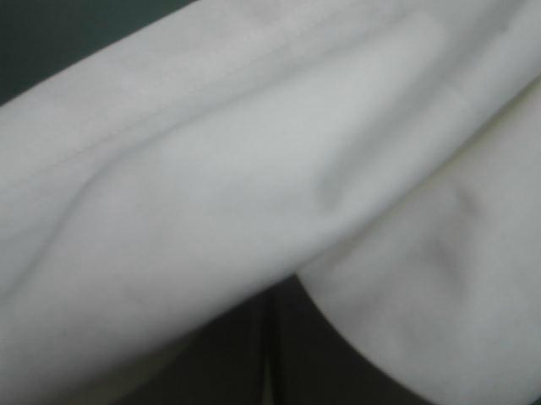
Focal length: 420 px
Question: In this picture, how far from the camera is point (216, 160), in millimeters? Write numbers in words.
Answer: one hundred thirteen millimetres

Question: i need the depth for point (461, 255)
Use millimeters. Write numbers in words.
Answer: one hundred thirty-two millimetres

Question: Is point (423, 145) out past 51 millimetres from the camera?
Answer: yes

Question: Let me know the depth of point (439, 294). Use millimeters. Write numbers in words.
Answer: one hundred twenty-nine millimetres

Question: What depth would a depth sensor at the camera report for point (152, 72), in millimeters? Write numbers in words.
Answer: one hundred twenty-five millimetres

